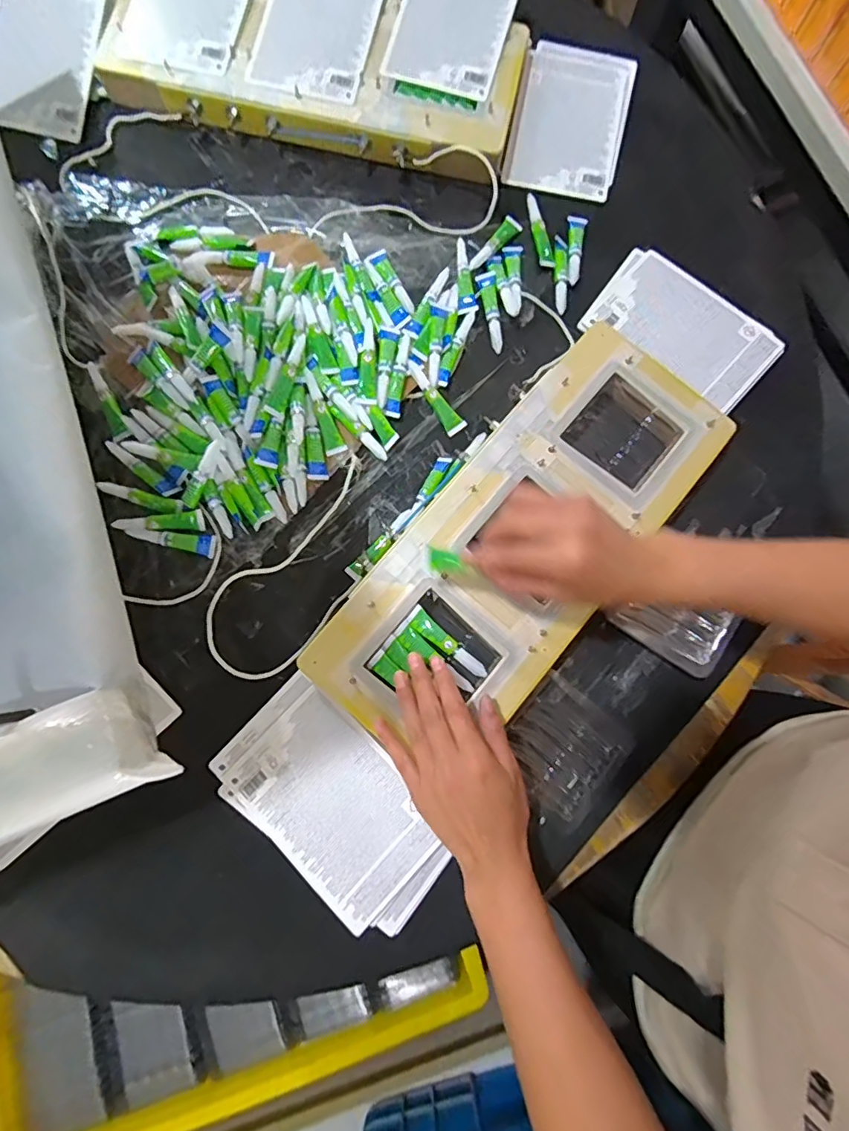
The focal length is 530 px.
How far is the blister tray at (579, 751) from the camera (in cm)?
46.6
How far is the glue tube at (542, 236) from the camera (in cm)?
55.4
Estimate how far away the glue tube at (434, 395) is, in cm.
51.5
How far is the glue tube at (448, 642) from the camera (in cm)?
45.2
